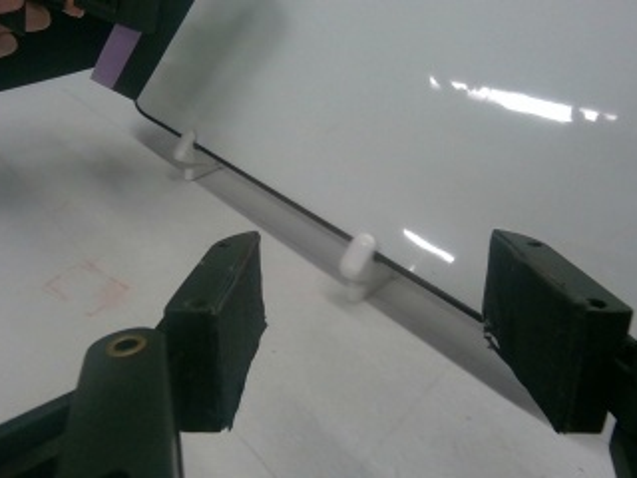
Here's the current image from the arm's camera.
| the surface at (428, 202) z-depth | 193 millimetres |
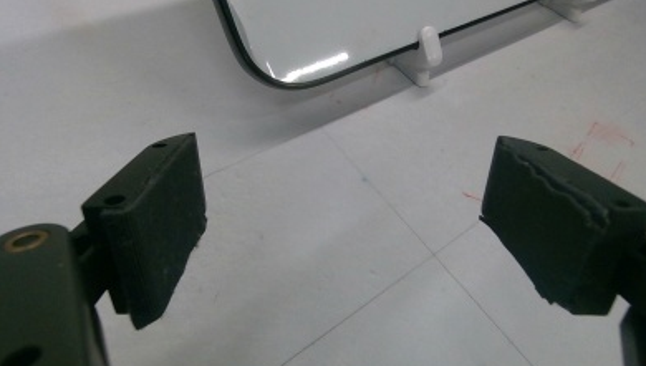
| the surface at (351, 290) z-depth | 150 millimetres |
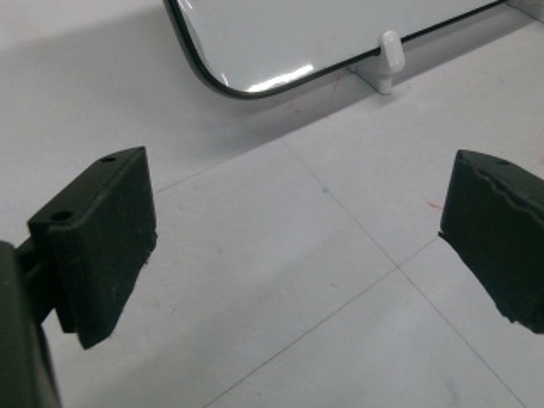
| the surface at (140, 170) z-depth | 94 millimetres |
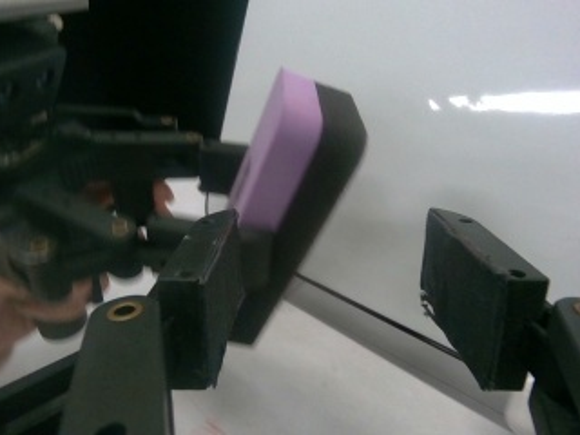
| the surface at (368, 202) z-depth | 227 millimetres |
